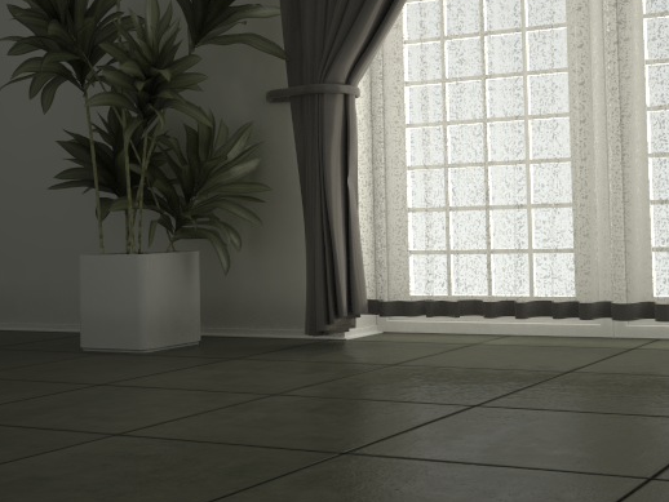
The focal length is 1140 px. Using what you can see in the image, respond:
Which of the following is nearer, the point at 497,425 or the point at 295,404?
the point at 497,425

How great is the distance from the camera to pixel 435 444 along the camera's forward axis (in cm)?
231

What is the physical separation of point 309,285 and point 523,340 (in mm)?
809

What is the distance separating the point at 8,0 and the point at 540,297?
2.95m

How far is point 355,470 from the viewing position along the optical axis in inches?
82.9

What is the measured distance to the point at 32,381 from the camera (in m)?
3.55

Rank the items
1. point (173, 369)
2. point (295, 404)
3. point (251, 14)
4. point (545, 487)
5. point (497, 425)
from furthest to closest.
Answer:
1. point (251, 14)
2. point (173, 369)
3. point (295, 404)
4. point (497, 425)
5. point (545, 487)

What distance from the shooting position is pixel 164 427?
2.64 meters

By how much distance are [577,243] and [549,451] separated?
1.78 metres

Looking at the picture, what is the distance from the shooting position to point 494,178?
13.0ft

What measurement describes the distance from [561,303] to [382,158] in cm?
86

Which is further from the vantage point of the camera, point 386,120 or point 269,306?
point 269,306

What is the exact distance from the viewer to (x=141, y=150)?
4.50m

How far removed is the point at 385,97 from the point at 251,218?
2.28 ft

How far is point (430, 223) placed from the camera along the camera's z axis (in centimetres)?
412

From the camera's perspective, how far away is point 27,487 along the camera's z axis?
210cm

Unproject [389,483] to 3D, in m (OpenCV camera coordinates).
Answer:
(0.10, 0.40, 1.99)

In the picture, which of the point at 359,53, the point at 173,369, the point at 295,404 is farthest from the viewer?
the point at 359,53

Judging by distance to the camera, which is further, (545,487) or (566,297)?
(566,297)

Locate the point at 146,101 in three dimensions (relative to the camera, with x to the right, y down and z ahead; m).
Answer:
(-0.67, -0.53, 4.11)

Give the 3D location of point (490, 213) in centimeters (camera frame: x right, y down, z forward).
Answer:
(54, -13, 396)

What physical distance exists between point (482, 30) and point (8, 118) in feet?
8.14

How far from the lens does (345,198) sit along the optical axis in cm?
411
